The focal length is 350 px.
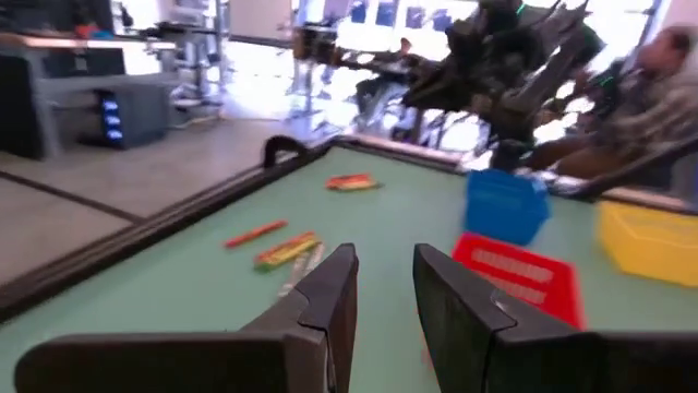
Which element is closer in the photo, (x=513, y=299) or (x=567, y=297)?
(x=513, y=299)

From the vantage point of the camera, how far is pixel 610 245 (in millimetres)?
478

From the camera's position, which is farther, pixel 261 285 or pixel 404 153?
pixel 404 153

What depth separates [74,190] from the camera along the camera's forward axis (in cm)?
238.0

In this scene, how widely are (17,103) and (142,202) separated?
4.878 ft

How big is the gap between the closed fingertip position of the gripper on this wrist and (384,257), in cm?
33.9

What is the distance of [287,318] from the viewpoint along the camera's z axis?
0.063 m

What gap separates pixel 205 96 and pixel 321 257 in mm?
4414

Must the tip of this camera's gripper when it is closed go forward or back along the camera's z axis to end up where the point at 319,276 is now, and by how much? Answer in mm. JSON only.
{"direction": "back", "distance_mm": 28}

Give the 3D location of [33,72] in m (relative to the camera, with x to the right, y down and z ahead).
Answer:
(-2.358, -0.938, 2.581)

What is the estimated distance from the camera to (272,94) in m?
4.259

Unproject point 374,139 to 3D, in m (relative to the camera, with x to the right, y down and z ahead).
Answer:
(0.056, -0.154, 0.900)

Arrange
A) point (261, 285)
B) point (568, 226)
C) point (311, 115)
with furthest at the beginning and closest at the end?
point (311, 115)
point (568, 226)
point (261, 285)

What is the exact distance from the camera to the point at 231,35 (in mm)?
3913

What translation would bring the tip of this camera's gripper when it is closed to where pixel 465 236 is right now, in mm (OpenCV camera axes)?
(113, 21, 277)

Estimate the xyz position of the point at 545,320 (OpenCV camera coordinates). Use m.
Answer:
(0.034, 0.021, 0.062)

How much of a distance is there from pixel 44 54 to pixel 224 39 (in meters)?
1.707

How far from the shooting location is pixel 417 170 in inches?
29.95

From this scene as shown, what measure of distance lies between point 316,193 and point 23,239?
2.066 meters

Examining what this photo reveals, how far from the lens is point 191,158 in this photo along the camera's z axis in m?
3.141

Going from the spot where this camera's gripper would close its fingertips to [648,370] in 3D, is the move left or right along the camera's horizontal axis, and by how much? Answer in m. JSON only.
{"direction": "right", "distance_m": 0.020}

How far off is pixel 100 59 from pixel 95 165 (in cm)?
95.5

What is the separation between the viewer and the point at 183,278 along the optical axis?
0.369 m

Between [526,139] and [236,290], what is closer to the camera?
[236,290]

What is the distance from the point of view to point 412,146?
88.4 cm

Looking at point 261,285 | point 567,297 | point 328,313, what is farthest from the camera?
point 261,285

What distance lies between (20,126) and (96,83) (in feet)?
2.112
